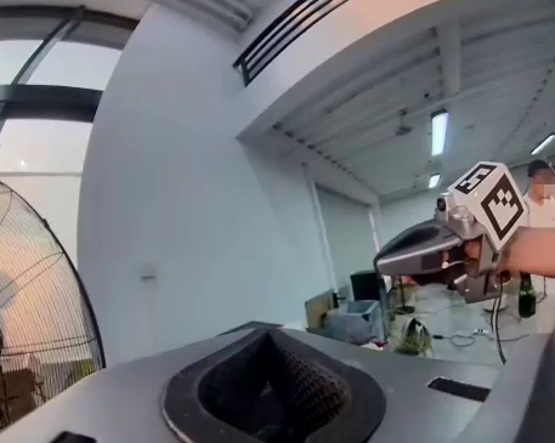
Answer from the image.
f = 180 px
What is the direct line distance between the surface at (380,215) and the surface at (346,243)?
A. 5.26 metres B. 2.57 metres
B
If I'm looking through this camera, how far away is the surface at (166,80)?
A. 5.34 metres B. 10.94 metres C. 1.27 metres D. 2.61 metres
C
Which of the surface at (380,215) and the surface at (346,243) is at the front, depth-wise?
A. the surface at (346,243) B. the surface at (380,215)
A
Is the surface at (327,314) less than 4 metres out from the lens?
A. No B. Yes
B
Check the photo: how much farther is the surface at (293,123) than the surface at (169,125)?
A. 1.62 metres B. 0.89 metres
B
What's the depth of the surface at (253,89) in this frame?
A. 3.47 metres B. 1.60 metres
B
